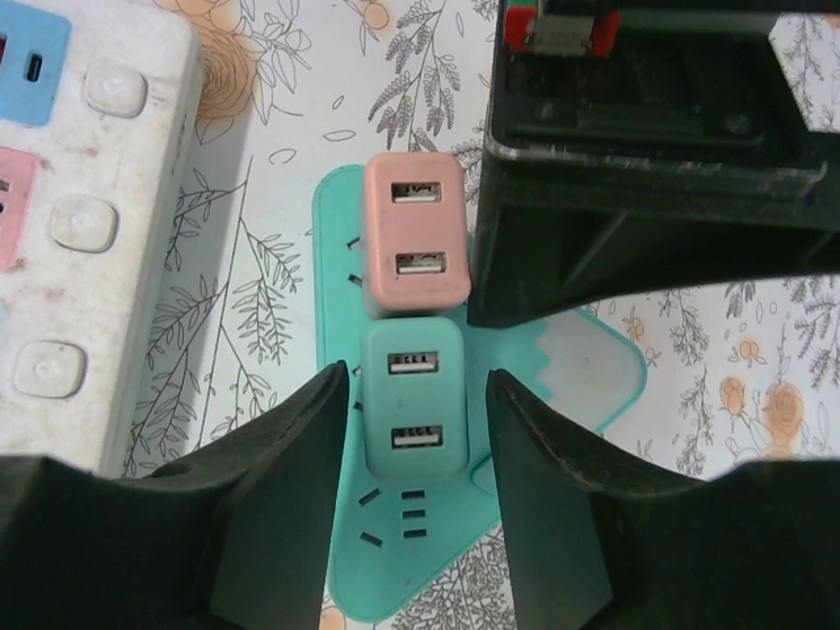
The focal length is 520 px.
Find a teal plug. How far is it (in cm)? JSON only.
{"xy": [414, 399], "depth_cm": 12.6}
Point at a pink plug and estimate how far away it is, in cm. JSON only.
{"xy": [414, 236], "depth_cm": 12.9}
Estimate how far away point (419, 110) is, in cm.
21.9
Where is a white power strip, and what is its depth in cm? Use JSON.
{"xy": [80, 222], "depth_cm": 14.6}
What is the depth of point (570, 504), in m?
0.065
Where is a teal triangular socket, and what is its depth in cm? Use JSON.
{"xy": [399, 551], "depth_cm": 16.6}
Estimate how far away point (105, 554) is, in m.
0.042
